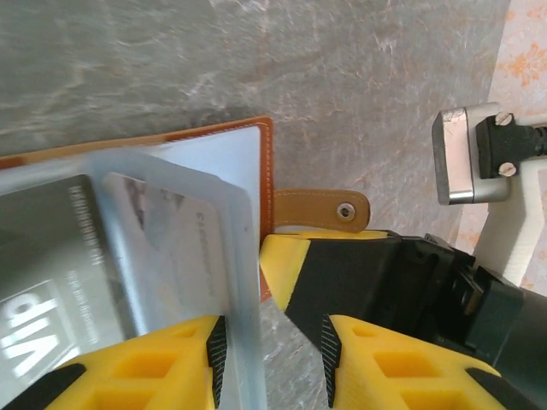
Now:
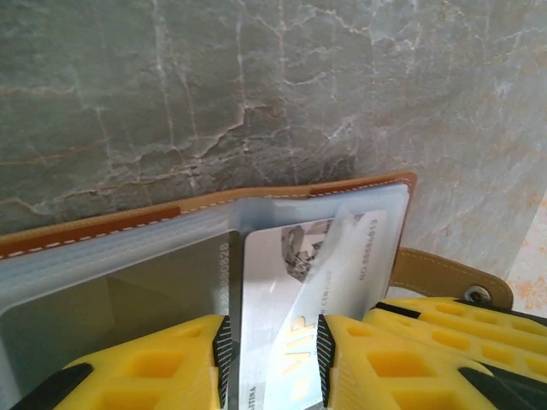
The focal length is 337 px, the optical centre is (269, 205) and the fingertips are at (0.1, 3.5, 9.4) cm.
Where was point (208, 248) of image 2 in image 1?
[57, 190]
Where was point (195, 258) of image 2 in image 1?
[42, 199]
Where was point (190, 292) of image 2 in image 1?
[45, 231]
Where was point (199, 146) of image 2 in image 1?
[38, 104]
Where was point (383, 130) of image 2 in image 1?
[251, 85]
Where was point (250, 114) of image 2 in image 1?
[88, 73]
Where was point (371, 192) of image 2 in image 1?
[224, 135]
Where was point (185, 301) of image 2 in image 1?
[43, 241]
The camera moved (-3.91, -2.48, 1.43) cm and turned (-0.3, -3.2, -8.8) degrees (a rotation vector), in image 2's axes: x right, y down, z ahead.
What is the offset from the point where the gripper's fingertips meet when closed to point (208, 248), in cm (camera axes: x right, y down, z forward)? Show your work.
Match in image 1: (57, 190)
Lens distortion: small
With the camera's turn undone = (57, 190) rotated by (0.3, 3.2, 8.8) degrees = (87, 159)
Parallax in x = 87 - 208 = -121 px
Pixels from centre = 87 - 269 = -182 px
Depth = (focal length * move right - pixels from centre * move ahead) / parallax = (337 * (-3.91) - (-182) * 1.43) / (-121) = (-1317.67 - (-260.26)) / (-121) = -1057.41 / (-121) = 8.7 cm
Right of the camera = (x - centre x) * depth / focal length = (208 - 269) * 8.7 / 337 = -1.6 cm
Down from the camera = (y - centre y) * depth / focal length = (248 - 205) * 8.7 / 337 = 1.1 cm
Offset = (right, down, depth) - fingertips = (-1.6, 1.1, 8.7) - (0.1, 3.5, 9.4) = (-1.7, -2.4, -0.7) cm
Would the fingertips close on that exact spot? no
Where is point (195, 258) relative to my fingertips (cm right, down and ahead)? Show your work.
Match in image 1: (42, 199)
Lens distortion: small
With the camera's turn undone = (42, 199) rotated by (0.3, 3.2, 8.8) degrees = (72, 165)
Parallax in x = 72 - 195 = -123 px
Pixels from centre = 72 - 269 = -197 px
Depth = (focal length * move right - pixels from centre * move ahead) / parallax = (337 * (-3.91) - (-197) * 1.43) / (-123) = (-1317.67 - (-281.71)) / (-123) = -1035.96 / (-123) = 8.4 cm
Right of the camera = (x - centre x) * depth / focal length = (195 - 269) * 8.4 / 337 = -1.8 cm
Down from the camera = (y - centre y) * depth / focal length = (258 - 205) * 8.4 / 337 = 1.3 cm
Offset = (right, down, depth) - fingertips = (-1.8, 1.3, 8.4) - (0.1, 3.5, 9.4) = (-1.9, -2.2, -1.0) cm
Would the fingertips close on that exact spot? no
